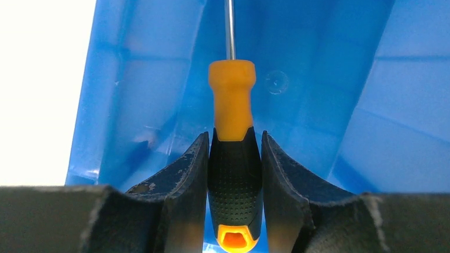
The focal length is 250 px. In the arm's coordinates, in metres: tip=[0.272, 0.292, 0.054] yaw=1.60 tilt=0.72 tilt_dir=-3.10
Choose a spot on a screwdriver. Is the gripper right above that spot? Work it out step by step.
Screwdriver: pixel (231, 118)
Spot straight below the gripper: (235, 139)
Gap right in the picture ≈ -0.002 m
Gap up in the picture ≈ 0.016 m
Picture right, in the arm's axes = (cos(yaw), sin(yaw)) = (cos(1.60), sin(1.60)) = (-0.029, 1.000)
Picture up, in the arm's axes = (-sin(yaw), cos(yaw)) = (-1.000, -0.029)
Move = gap right · picture right + gap up · picture up = -0.002 · (-0.029, 1.000) + 0.016 · (-1.000, -0.029) = (-0.016, -0.002) m
New position = tip + move = (0.272, 0.292) + (-0.016, -0.002) = (0.256, 0.290) m
Distance to move = √((-0.016)² + (-0.002)²) = 0.016 m
Lined up (within 0.02 m)? 0.016 < 0.02, so yes
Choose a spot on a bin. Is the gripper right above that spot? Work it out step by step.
Bin: pixel (398, 89)
Spot straight below the gripper: (235, 139)
Gap right in the picture ≈ 0.100 m
Gap up in the picture ≈ 0.028 m
Picture right, in the arm's axes = (cos(yaw), sin(yaw)) = (cos(1.60), sin(1.60)) = (-0.029, 1.000)
Picture up, in the arm's axes = (-sin(yaw), cos(yaw)) = (-1.000, -0.029)
Move = gap right · picture right + gap up · picture up = 0.100 · (-0.029, 1.000) + 0.028 · (-1.000, -0.029) = (-0.031, 0.099) m
New position = tip + move = (0.272, 0.292) + (-0.031, 0.099) = (0.241, 0.391) m
Distance to move = √((-0.031)² + 0.099²) = 0.104 m
Lined up (within 0.02 m)? 0.104 ≥ 0.02, so no
